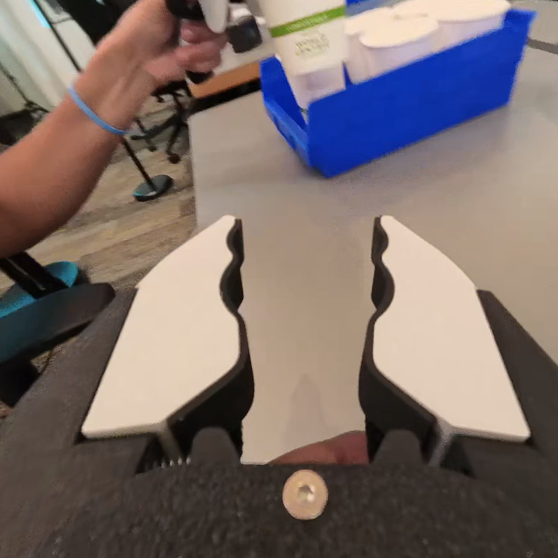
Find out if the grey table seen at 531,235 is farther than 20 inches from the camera No.
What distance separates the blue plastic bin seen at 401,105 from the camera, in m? 0.381
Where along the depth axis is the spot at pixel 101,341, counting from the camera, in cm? 8.2
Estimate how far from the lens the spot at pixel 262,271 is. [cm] 35.6
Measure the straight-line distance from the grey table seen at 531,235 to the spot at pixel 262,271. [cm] 24.1
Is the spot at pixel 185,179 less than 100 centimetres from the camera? No.
